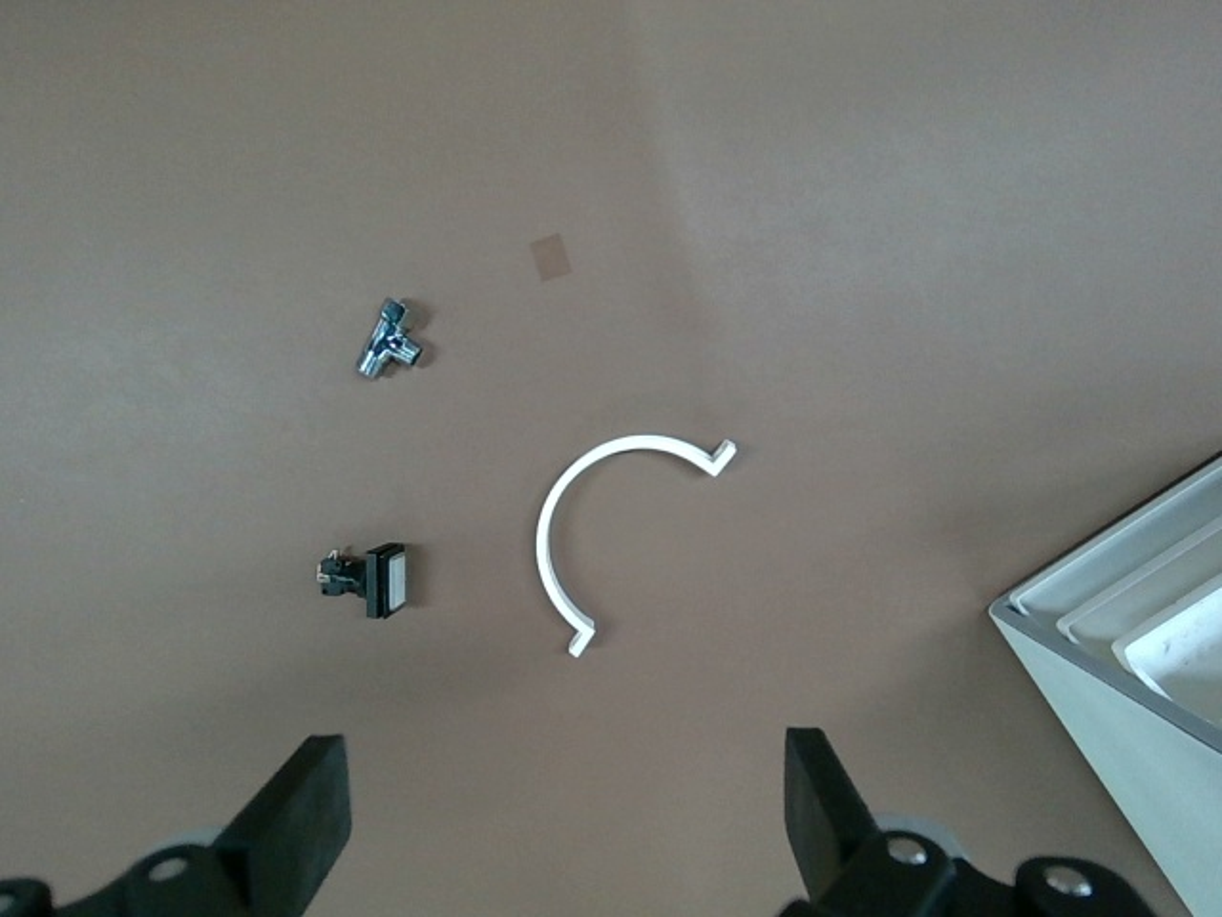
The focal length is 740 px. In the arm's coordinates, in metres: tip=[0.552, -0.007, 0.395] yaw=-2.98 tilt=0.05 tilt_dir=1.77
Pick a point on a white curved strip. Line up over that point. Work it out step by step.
White curved strip: at (715, 463)
Where the gripper would land: (602, 478)
Offset right in the picture ~ 0.083 m
Offset up in the picture ~ 0.011 m
Picture right, in the arm's axes = (cos(yaw), sin(yaw)) = (cos(-2.98), sin(-2.98)) = (-0.987, -0.161)
Picture up, in the arm's axes = (-sin(yaw), cos(yaw)) = (0.161, -0.987)
Move = offset right * picture right + offset up * picture up = 0.083 * (-0.987, -0.161) + 0.011 * (0.161, -0.987) = (-0.080, -0.024) m
Target = tip + move = (0.552, -0.007) + (-0.080, -0.024) = (0.472, -0.031) m
Distance to move = sqrt((-0.080)**2 + (-0.024)**2) = 0.084 m
Lined up before moving (within 0.02 m)? 0.084 >= 0.02, so no
